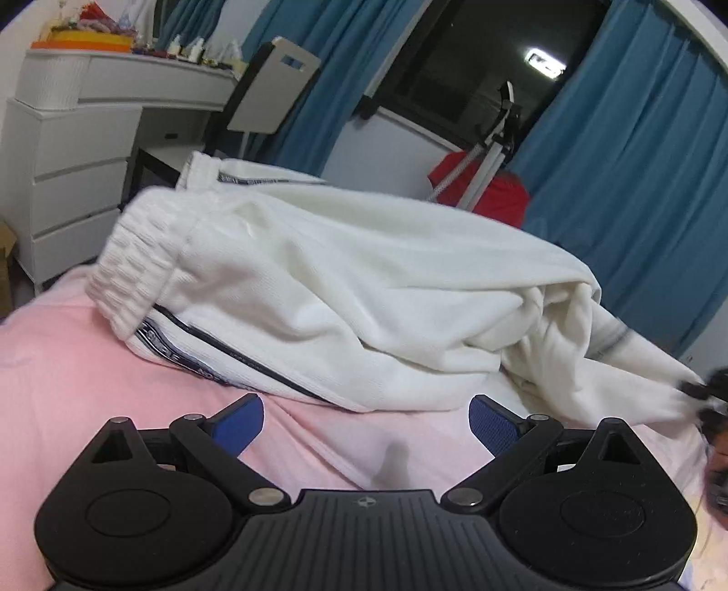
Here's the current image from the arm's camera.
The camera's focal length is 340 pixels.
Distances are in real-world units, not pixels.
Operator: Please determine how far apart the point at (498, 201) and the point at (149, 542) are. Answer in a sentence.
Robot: As the crow flies, the point at (498, 201) to the point at (149, 542) is 4.5 feet.
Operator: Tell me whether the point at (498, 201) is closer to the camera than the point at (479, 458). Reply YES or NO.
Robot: NO.
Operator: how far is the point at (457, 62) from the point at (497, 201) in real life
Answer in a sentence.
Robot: The point at (457, 62) lies at a distance from the point at (497, 201) of about 2.9 feet.
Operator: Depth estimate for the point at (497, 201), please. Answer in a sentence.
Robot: From the viewpoint of this photo, the point at (497, 201) is 3.9 feet away.
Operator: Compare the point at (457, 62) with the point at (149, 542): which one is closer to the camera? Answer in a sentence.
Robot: Between the point at (457, 62) and the point at (149, 542), the one more in the foreground is the point at (149, 542).
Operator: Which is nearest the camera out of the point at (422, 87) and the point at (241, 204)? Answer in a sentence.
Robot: Between the point at (241, 204) and the point at (422, 87), the nearer to the camera turns out to be the point at (241, 204).
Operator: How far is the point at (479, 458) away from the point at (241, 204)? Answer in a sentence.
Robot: Measured point to point, the point at (479, 458) and the point at (241, 204) are 0.9 feet apart.
